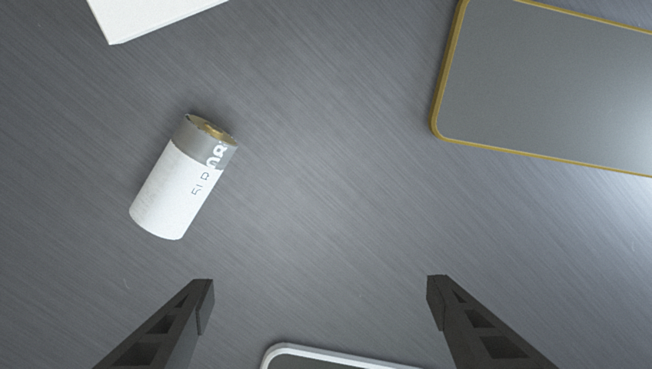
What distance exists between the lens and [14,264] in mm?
237

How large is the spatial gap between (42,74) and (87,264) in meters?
0.090

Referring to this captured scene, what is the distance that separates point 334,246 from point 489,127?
97 millimetres

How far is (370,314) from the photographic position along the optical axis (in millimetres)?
275

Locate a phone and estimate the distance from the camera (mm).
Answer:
(547, 85), 243 mm

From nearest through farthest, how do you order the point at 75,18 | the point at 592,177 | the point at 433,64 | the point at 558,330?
the point at 75,18 < the point at 433,64 < the point at 592,177 < the point at 558,330

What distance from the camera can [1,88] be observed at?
0.702 ft

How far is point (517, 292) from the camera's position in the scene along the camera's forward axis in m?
0.286

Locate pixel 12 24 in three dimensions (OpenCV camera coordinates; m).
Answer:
(-0.129, -0.066, 0.208)

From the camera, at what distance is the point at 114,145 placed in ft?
0.748

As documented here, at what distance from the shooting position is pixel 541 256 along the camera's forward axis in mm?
281

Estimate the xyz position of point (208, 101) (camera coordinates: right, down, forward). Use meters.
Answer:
(-0.053, -0.038, 0.229)

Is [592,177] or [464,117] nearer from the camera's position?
[464,117]

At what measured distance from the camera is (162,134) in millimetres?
230

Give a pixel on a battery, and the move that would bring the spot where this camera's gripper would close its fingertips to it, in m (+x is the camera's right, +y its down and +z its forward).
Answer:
(182, 177), offset (-0.058, -0.033, 0.067)

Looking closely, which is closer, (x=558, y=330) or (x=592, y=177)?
(x=592, y=177)

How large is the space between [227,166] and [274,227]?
3.9cm

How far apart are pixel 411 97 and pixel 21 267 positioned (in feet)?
0.661

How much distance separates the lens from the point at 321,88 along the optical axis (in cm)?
23.5
